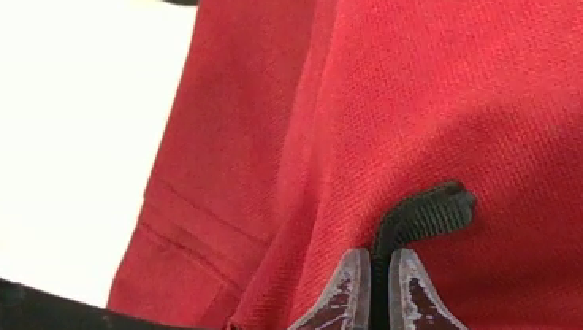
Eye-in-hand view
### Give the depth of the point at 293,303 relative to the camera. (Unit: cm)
17.4 cm.

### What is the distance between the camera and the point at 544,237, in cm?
14.3 cm.

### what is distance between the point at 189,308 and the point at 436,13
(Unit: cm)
13.5 cm.

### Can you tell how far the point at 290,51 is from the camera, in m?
0.218 m.

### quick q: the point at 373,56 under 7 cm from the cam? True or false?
False.

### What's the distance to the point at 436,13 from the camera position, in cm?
15.0 cm.

